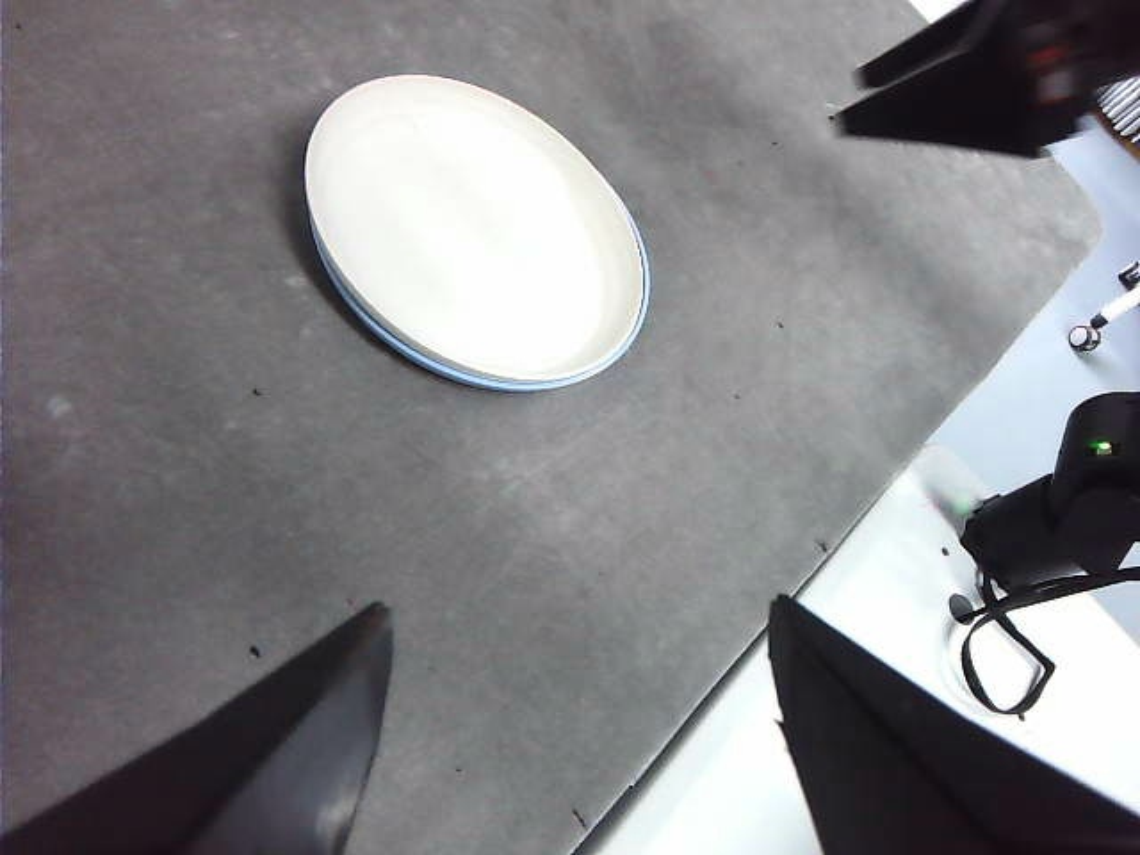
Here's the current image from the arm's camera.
* **the white plate est. width:** 21 cm
* **depth reading for the white plate:** 48 cm
